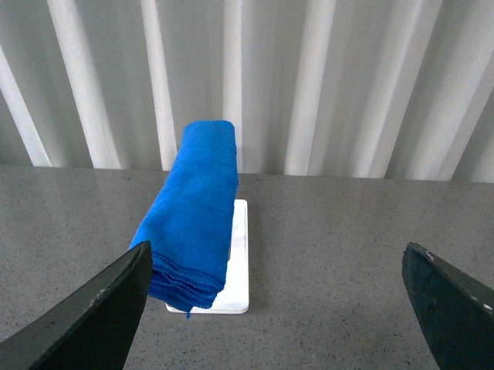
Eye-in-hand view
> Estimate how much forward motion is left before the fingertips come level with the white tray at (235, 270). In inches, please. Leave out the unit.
10.1
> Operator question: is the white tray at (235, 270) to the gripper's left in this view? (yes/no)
yes
